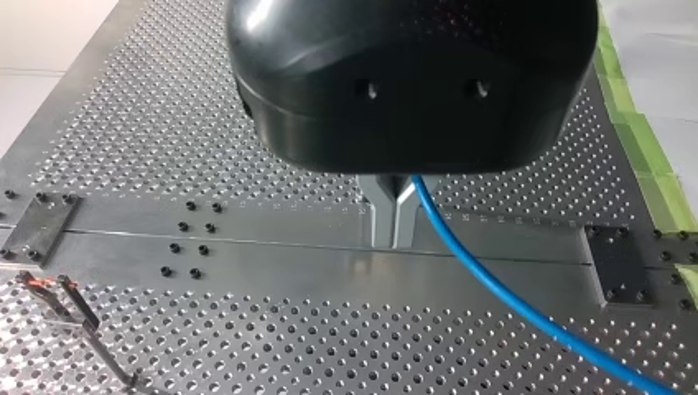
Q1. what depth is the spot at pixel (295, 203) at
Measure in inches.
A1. It's roughly 23.0 in from the lens.

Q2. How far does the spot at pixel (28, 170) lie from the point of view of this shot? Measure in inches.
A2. Somewhere near 24.0 in.

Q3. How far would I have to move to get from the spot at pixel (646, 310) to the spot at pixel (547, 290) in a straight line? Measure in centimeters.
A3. Just about 9.6 cm.

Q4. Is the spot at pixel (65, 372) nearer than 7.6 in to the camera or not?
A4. No.

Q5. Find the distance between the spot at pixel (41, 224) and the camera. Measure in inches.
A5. The depth is 21.7 in.

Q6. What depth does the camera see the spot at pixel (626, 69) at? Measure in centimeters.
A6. I'd estimate 77.3 cm.

